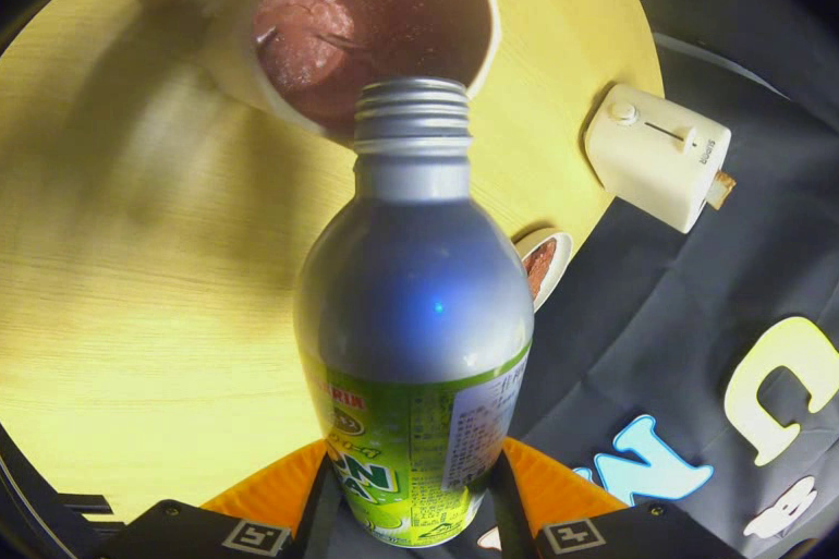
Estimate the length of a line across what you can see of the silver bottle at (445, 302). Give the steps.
Actual span: about 5.7 cm
Opposite edges: (298, 341), (526, 282)
Span in pixels = sqrt((526 - 298)^2 + (341 - 282)^2) = 236 px
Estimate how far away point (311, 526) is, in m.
0.077
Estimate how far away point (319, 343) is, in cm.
7.8
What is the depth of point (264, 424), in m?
0.345
